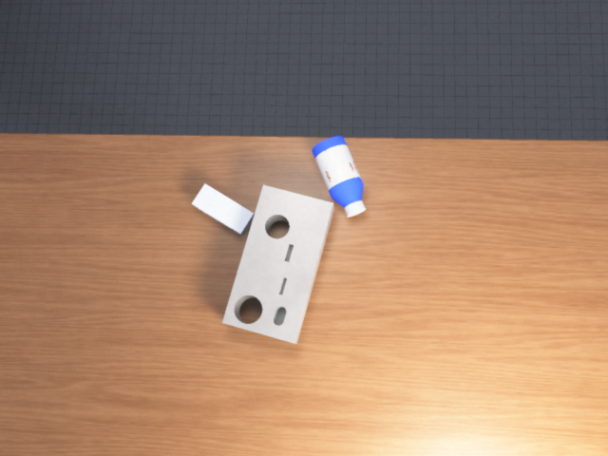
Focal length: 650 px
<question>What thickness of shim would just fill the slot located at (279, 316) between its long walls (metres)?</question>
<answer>0.015</answer>
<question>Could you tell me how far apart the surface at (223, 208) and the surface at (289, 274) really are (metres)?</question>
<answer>0.150</answer>
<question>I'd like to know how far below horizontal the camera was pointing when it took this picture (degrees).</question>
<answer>79</answer>
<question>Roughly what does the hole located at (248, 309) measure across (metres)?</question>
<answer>0.042</answer>
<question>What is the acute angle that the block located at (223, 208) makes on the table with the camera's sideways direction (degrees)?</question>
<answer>32</answer>
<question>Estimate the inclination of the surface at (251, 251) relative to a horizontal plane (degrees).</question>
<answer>0</answer>
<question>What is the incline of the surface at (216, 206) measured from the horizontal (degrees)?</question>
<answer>0</answer>
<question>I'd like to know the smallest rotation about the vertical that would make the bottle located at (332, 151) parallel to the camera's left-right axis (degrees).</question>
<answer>68</answer>
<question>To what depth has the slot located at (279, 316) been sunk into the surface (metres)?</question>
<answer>0.018</answer>
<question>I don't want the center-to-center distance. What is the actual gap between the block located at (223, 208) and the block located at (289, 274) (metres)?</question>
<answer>0.006</answer>
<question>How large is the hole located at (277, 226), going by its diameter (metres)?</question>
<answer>0.037</answer>
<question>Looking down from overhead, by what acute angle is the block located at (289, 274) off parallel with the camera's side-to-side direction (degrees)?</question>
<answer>74</answer>
